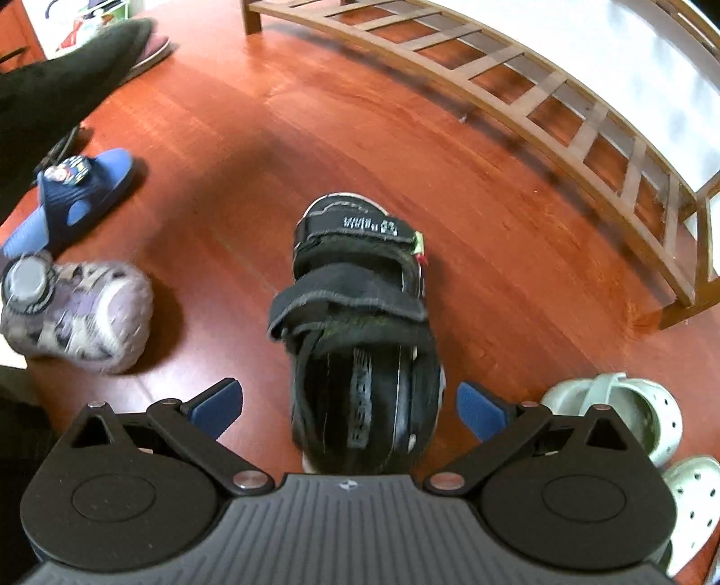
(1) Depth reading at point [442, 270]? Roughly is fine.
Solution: 247 millimetres
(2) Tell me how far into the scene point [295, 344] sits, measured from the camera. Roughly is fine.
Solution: 131 millimetres
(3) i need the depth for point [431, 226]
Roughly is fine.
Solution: 260 millimetres
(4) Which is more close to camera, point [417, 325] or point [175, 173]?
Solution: point [417, 325]
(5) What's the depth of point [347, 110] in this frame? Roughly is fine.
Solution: 306 millimetres
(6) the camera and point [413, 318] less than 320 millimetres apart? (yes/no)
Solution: yes
